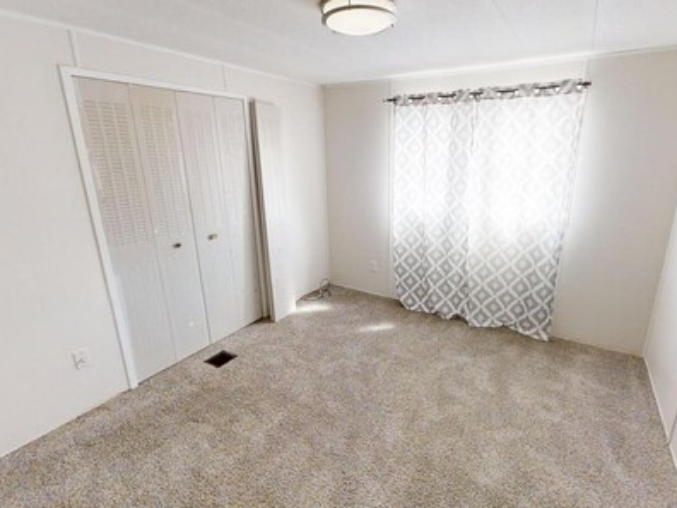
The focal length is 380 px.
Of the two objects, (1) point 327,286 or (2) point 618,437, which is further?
(1) point 327,286

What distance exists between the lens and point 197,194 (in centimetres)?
292

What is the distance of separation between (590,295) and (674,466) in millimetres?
1386

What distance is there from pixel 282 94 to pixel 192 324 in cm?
212

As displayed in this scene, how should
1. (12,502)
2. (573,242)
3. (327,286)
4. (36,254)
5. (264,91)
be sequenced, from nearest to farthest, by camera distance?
(12,502), (36,254), (573,242), (264,91), (327,286)

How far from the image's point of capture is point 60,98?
2.19 meters

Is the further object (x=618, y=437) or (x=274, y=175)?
(x=274, y=175)

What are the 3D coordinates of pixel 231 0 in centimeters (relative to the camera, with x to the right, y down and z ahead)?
(-44, -107, 179)

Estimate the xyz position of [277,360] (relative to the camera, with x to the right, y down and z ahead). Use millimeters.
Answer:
(-436, 829, 2869)

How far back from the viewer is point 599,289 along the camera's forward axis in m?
2.70

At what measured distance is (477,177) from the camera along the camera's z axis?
3108 millimetres

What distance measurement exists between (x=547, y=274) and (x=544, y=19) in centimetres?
177

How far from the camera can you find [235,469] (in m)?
1.84

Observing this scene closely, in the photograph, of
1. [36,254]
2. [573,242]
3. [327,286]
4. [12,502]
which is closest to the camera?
[12,502]

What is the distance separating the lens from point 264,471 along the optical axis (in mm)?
1818

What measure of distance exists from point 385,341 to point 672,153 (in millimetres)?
2385

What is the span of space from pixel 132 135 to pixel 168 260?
813 millimetres

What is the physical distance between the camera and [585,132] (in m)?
2.61

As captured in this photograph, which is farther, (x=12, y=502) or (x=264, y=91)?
(x=264, y=91)

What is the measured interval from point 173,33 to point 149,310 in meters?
1.69

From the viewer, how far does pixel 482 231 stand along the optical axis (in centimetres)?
315

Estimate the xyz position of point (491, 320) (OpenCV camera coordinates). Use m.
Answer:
(1.39, 0.61, 3.17)

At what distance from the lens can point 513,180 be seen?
2938 mm
